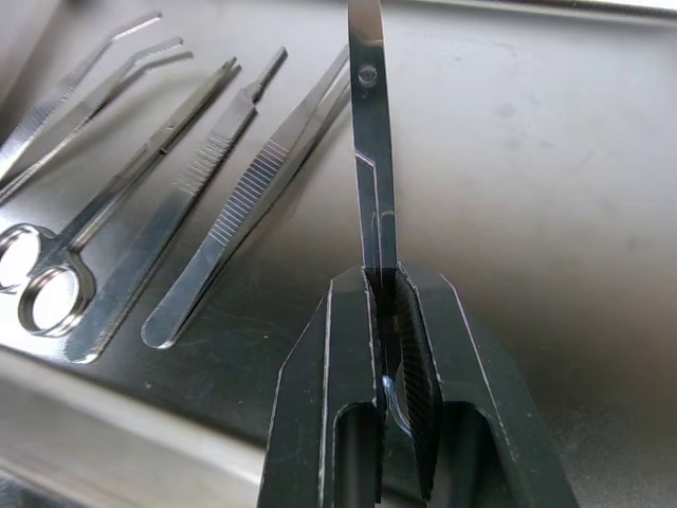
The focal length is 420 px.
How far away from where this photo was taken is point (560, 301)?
11.2 centimetres

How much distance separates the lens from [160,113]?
0.508 feet

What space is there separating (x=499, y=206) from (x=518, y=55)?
5.9 centimetres

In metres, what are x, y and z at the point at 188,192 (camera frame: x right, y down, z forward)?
(-0.051, -0.020, 0.140)

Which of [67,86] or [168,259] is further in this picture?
[67,86]

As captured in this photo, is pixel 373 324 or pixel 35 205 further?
pixel 35 205

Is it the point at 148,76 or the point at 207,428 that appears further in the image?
the point at 148,76

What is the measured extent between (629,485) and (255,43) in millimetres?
181

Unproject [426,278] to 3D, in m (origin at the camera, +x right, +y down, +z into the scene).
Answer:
(0.018, 0.006, 0.084)

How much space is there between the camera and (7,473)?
0.379 ft

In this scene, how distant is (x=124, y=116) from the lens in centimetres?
15.7

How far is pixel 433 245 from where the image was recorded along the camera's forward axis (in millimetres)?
121

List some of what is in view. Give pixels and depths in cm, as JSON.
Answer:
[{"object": "instrument", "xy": [368, 138], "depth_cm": 10.6}]

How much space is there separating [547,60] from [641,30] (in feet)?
0.109

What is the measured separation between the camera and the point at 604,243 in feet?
0.381

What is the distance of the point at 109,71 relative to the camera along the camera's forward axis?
0.167m

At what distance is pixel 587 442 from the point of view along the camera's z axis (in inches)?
3.88
